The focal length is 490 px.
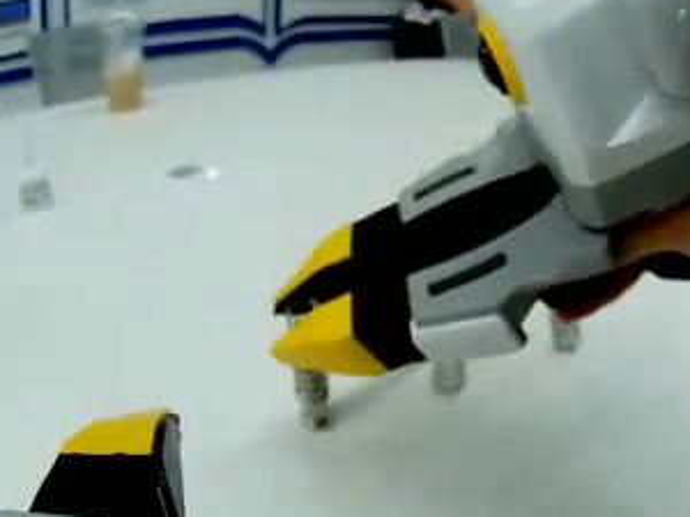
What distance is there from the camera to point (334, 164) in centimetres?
53.5

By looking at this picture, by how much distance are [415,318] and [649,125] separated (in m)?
0.087

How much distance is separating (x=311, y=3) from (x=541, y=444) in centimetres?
244.9

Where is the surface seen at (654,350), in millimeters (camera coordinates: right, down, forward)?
(180, 62, 247)

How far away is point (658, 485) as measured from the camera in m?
0.169

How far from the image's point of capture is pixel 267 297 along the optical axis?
1.040 feet

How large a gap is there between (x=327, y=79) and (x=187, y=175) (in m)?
0.612

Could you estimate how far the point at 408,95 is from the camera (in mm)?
876

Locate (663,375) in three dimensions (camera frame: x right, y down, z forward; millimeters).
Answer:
(174, 73, 228)

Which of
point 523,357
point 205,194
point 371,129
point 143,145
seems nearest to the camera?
point 523,357

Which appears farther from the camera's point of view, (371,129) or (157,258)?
(371,129)

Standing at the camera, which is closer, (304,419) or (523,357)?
(304,419)

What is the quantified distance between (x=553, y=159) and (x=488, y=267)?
39 millimetres

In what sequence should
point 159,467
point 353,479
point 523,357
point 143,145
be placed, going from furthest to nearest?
point 143,145 > point 523,357 > point 353,479 > point 159,467

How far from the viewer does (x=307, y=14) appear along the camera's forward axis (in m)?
2.240

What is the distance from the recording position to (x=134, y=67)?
2.510 feet

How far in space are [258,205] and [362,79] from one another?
26.62 inches

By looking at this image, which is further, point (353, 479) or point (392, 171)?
point (392, 171)

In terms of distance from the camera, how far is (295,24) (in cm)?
223.6

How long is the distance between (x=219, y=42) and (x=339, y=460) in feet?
7.393

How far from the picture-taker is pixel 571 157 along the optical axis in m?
0.108

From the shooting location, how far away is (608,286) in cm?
17.1

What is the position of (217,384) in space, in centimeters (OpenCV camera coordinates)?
(-6.9, 6.8, 24.8)
